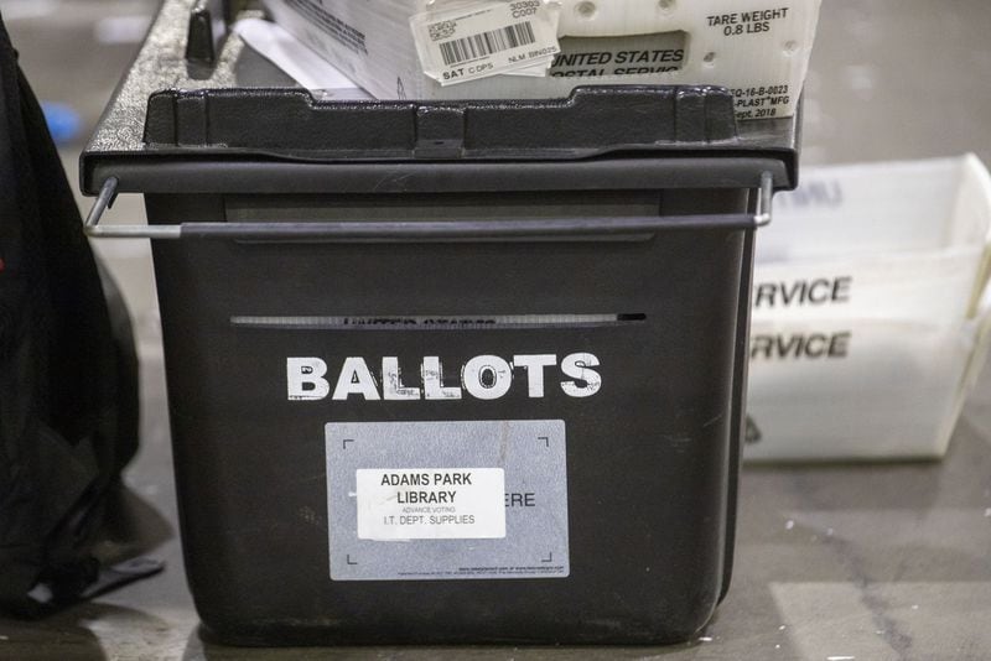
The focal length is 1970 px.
Tell me how far into the scene the barcode sits, measured from the camera. Roughly is fine. -> 4 ft
size check: the ballot slot opening or the barcode, which wins? -> the ballot slot opening
The white label on box near <431, 504> — depth? Roughly is fine. -> 5 ft
